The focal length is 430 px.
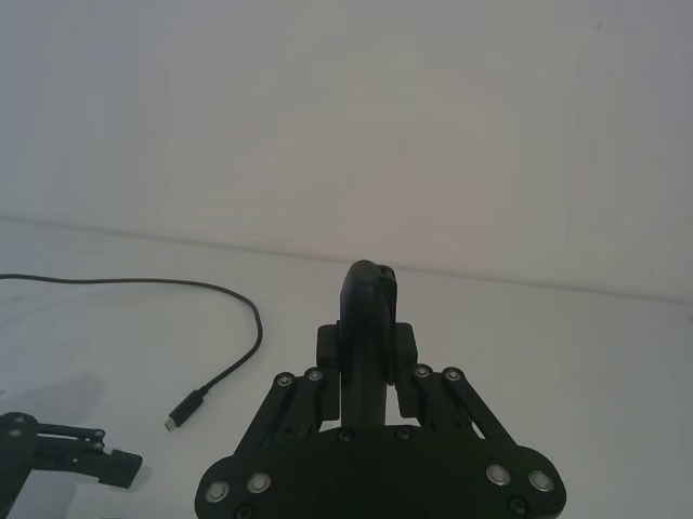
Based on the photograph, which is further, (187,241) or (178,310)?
(187,241)

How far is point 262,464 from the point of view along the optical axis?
0.339 ft

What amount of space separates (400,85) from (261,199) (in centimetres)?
21.9

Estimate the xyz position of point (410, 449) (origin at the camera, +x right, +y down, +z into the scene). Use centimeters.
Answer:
(1.7, 4.8, 10.8)

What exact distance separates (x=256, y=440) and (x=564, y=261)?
0.461 m

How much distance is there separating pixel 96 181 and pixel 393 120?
41.6 centimetres

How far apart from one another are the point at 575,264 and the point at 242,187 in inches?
16.11

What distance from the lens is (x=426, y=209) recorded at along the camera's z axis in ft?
1.627

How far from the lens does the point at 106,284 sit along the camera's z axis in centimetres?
46.3

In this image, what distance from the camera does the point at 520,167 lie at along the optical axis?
1.467ft

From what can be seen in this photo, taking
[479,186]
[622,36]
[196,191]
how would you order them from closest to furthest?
[622,36] → [479,186] → [196,191]

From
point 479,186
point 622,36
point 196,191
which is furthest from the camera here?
point 196,191

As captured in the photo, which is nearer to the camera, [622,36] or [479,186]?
[622,36]

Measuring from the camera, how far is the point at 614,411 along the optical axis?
326 millimetres

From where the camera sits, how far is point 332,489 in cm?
9.7

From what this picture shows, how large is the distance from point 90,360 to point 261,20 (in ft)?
1.210

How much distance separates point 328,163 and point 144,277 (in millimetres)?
248

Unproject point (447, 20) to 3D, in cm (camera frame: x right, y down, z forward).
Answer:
(9.8, -22.7, 40.0)

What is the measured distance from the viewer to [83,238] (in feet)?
1.864

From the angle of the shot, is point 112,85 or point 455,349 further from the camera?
point 112,85

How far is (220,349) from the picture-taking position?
0.390 m

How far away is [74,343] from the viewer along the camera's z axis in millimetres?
378

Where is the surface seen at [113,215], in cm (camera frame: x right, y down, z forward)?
(-33.0, -6.3, 60.5)
